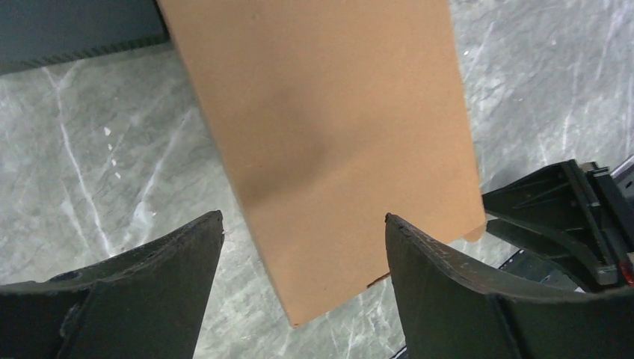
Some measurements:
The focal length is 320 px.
The distance from the fingertips to the box located at (324, 76) is 0.095 meters.
